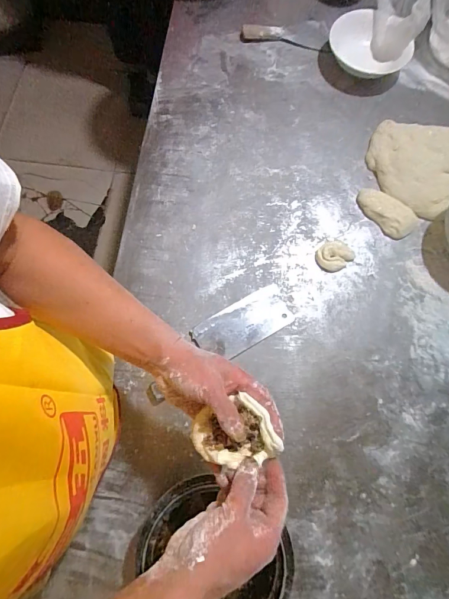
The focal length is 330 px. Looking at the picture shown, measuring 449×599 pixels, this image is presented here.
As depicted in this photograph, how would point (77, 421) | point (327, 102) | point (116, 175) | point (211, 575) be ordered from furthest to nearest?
1. point (116, 175)
2. point (327, 102)
3. point (77, 421)
4. point (211, 575)

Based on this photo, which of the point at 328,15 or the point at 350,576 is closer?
the point at 350,576

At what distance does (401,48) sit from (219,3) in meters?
0.426

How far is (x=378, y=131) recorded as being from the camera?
25.80 inches

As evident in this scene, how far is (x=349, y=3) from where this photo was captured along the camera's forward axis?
70.8 centimetres

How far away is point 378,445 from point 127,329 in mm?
449

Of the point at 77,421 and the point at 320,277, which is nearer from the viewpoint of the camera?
the point at 77,421

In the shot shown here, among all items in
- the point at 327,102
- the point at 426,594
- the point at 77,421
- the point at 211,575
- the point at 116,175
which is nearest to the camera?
the point at 211,575

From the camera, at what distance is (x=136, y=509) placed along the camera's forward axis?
52.5 centimetres

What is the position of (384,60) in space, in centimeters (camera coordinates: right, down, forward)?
(34.2, -51.2, 67.8)

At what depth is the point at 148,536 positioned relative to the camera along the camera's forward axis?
17.37 inches

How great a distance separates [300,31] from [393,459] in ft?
2.861

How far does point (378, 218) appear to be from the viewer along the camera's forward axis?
63.1 centimetres

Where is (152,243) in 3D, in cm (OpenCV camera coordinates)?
(-13.4, -10.7, 62.2)

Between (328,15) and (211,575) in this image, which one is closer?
(211,575)

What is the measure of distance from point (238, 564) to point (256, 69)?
829 millimetres

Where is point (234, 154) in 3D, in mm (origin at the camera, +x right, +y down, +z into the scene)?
(21, -299, 664)

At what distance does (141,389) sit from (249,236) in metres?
0.333

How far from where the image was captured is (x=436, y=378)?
57.6 centimetres

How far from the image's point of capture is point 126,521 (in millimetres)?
522

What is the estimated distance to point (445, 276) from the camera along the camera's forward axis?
0.609 metres

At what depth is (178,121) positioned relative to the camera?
0.688 m

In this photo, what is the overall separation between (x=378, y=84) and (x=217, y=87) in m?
0.342
